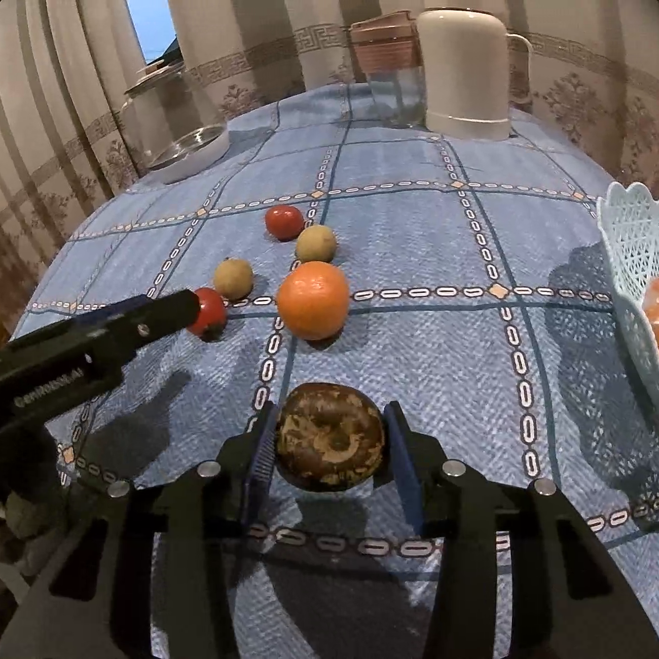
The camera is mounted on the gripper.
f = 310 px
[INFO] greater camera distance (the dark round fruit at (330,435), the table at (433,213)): the table
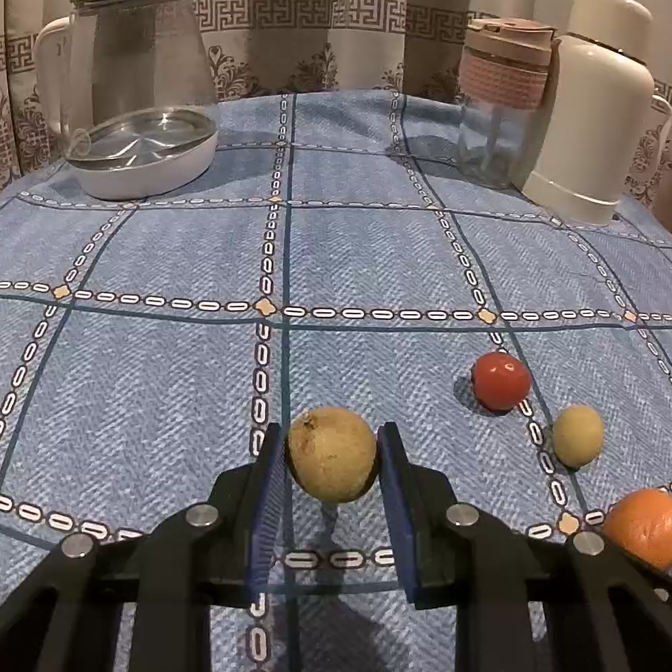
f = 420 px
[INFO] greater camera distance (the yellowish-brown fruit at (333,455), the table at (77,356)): the table
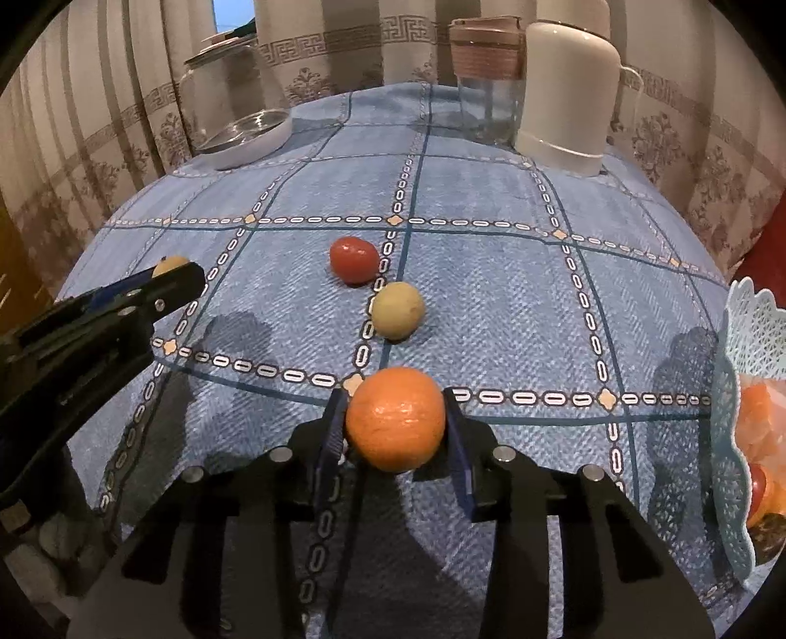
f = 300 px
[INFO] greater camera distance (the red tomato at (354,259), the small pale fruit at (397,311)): the red tomato
